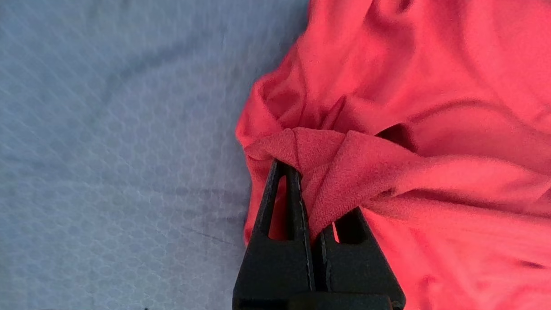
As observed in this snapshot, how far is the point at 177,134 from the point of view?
16.1 centimetres

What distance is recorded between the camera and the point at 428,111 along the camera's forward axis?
0.496ft

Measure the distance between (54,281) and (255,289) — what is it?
0.540 feet

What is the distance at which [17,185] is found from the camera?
15.7 centimetres

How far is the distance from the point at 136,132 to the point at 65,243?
0.078 meters

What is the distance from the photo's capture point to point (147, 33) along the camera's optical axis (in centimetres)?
14.6

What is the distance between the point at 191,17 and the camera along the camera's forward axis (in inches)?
5.80

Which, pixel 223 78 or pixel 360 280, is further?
pixel 223 78

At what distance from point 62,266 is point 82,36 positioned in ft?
0.422

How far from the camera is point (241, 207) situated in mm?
182

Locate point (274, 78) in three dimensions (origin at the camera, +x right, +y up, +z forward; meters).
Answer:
(0.000, 0.036, 0.138)

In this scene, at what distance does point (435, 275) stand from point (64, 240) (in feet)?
0.699

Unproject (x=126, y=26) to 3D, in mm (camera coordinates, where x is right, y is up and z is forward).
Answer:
(-72, 62, 144)

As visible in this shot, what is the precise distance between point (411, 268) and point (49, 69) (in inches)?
8.41

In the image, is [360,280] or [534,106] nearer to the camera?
[360,280]

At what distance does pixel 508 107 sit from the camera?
15.8 cm

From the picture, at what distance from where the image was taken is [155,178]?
0.540 feet

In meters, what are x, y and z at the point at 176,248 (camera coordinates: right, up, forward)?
(-0.059, -0.056, 0.174)

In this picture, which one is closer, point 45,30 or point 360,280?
point 360,280

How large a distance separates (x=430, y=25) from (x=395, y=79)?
31mm

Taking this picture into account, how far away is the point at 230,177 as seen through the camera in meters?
0.172
